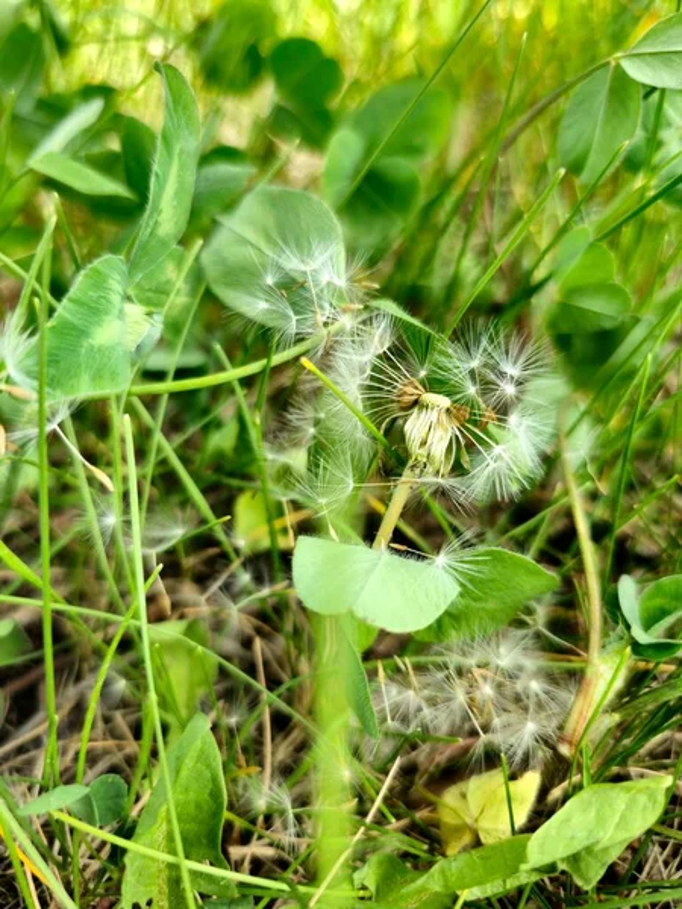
<question>Actual length of the broad green leaf seen at column 168, row 176, please.</question>
<answer>1.3 inches</answer>
